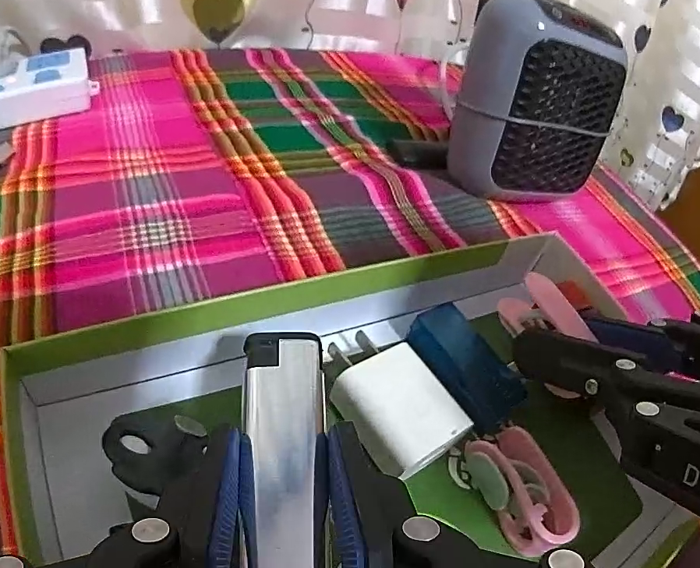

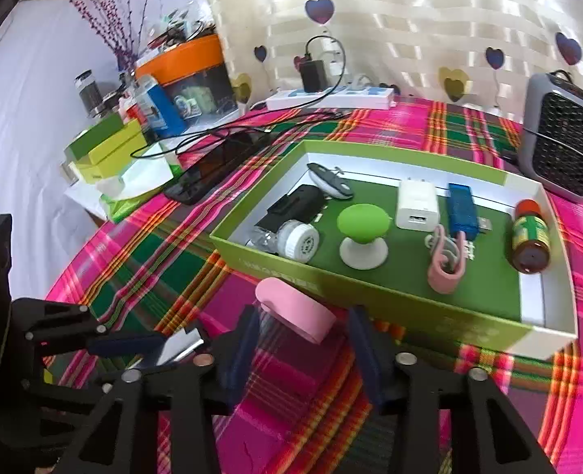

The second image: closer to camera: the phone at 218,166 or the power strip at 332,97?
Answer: Between the phone at 218,166 and the power strip at 332,97, the lens is nearest to the phone.
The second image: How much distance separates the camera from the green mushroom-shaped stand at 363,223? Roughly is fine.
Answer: Along the camera's viewing axis, the green mushroom-shaped stand at 363,223 is 6 inches out.
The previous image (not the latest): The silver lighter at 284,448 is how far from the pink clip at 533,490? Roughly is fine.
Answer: The estimated distance from the silver lighter at 284,448 to the pink clip at 533,490 is 4 inches.
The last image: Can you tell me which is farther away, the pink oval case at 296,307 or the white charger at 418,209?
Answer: Between the white charger at 418,209 and the pink oval case at 296,307, the one that lies farther from the camera is the white charger.
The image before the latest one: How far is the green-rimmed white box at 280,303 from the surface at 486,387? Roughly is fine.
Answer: Taking depth into account, the green-rimmed white box at 280,303 and the surface at 486,387 are 3 inches apart.
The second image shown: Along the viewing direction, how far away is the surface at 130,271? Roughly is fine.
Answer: The photo places the surface at 130,271 at a depth of 9 inches.
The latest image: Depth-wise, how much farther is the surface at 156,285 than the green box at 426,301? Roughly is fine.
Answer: With the green box at 426,301 set to zero depth, the surface at 156,285 sits at 4 inches.
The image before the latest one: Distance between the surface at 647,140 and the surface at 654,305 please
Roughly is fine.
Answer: The surface at 647,140 and the surface at 654,305 are 26 inches apart.
